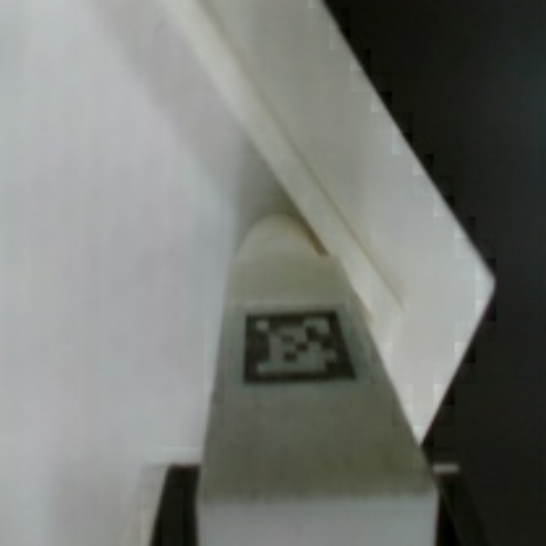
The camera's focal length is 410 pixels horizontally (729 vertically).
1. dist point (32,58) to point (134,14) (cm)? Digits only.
3.3
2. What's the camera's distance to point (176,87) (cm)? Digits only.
13.5
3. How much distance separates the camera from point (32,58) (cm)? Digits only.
13.1
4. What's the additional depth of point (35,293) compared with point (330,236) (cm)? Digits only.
2.2
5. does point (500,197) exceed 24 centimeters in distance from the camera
no
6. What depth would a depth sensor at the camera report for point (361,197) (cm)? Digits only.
11.7
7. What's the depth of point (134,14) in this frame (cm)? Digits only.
13.1
